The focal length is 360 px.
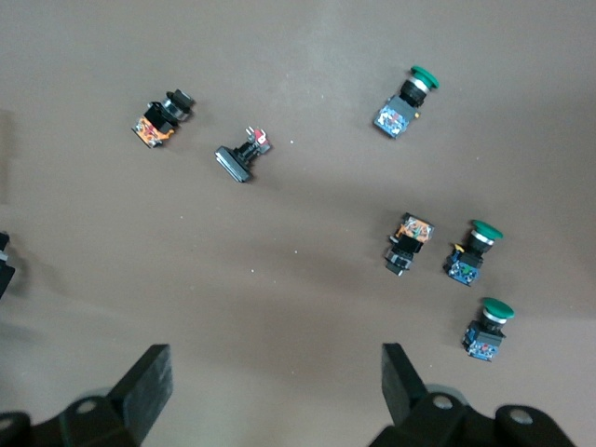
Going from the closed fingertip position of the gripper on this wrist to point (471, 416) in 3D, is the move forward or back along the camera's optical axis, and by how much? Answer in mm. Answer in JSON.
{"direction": "back", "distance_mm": 61}

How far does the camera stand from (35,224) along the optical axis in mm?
513

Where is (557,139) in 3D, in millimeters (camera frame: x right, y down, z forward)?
(305, -102, 424)

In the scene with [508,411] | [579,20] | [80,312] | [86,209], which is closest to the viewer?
[508,411]

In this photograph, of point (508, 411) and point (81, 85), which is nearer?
point (508, 411)

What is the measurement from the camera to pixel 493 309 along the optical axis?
1.509ft

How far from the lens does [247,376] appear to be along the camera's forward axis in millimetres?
547

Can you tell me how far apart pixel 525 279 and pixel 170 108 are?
1.639 ft

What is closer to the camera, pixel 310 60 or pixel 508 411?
pixel 508 411

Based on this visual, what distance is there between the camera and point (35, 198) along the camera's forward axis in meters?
0.503

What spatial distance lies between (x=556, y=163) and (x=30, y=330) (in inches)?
30.81

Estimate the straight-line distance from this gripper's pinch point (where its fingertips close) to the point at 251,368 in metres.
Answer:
0.414

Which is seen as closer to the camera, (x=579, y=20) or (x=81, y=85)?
(x=579, y=20)

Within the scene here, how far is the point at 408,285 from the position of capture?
48.6cm

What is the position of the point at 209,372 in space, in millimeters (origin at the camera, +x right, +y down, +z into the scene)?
(-139, 226, 551)

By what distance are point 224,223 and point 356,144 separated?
202mm

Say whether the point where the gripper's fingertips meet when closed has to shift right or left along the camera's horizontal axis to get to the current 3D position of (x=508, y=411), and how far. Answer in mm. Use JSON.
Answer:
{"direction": "right", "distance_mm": 69}

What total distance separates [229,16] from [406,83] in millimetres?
222

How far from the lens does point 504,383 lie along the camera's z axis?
0.510 metres

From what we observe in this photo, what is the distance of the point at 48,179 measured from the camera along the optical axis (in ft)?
1.620

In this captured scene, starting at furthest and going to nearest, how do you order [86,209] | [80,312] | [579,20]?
1. [80,312]
2. [86,209]
3. [579,20]

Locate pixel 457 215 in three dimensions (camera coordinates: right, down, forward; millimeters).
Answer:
(200, -12, 457)

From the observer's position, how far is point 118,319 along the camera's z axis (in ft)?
1.779

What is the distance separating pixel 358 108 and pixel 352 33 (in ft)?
0.275

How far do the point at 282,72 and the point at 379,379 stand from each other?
17.48 inches

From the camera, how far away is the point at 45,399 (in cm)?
59.3

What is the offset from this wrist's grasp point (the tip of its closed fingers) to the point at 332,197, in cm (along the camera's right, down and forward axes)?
(5.3, -9.5, 30.2)
